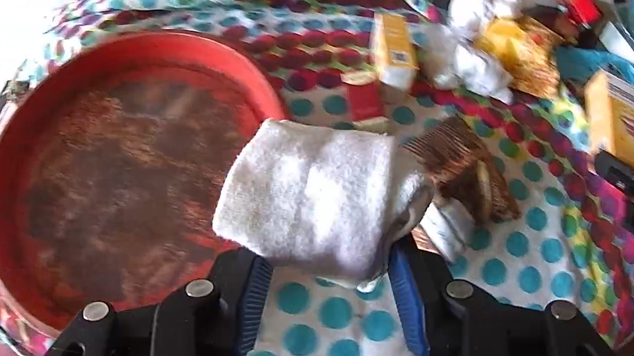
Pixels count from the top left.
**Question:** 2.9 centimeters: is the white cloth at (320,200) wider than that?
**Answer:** yes

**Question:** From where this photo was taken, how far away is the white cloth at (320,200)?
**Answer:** 9.8 centimeters

